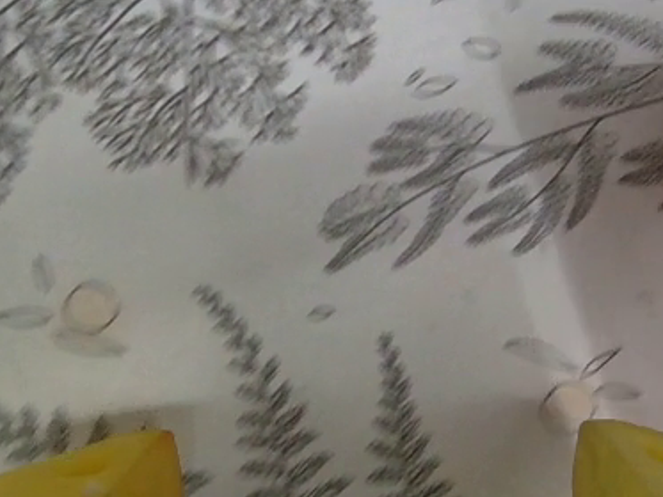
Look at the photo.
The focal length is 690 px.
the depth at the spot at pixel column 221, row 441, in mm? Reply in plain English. 104 millimeters from the camera.
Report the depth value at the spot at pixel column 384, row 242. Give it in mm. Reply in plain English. Roughly 106 millimeters.
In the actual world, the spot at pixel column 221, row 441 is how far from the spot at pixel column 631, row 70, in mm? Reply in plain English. Close to 87 millimeters.
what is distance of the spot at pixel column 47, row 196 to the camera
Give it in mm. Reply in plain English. Depth: 104 millimeters.
